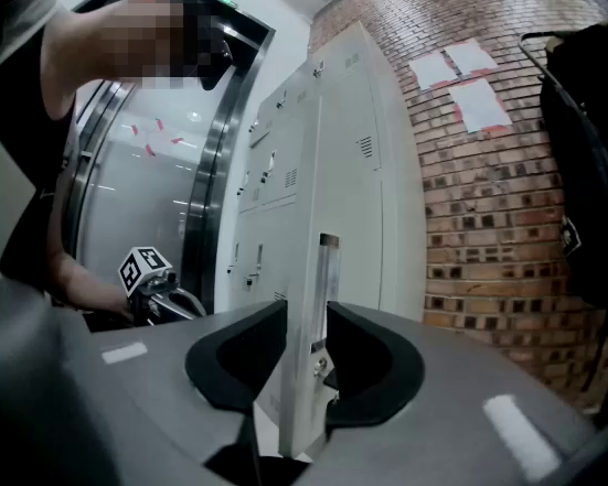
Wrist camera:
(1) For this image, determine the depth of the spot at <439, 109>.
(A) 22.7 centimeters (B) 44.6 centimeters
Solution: (B)
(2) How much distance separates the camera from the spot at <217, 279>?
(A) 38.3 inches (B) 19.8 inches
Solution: (A)
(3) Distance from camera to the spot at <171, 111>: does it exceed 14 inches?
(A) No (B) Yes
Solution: (B)
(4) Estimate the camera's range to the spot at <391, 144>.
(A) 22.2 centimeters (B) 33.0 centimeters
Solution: (B)
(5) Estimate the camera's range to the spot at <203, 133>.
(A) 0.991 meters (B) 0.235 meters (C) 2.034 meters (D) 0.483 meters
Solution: (A)
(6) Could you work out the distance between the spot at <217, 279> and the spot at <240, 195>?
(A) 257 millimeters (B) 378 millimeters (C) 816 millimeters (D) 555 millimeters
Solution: (D)
